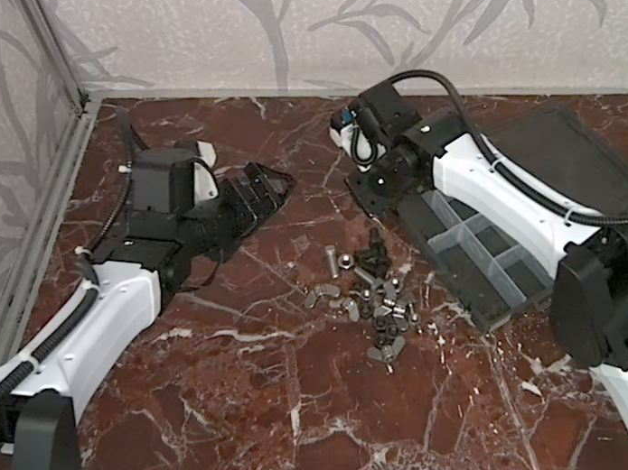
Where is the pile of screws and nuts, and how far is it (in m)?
(366, 291), 0.969 m
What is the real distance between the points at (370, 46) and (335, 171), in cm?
24.3
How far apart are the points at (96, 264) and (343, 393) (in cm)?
40.9
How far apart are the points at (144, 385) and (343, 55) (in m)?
0.65
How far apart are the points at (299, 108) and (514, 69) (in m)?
0.41
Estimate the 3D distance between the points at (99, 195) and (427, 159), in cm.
63.9
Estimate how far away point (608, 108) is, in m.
1.23
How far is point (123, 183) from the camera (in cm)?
112.1
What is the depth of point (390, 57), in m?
1.22
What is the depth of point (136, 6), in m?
1.14
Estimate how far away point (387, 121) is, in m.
0.79
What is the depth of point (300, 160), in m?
1.15
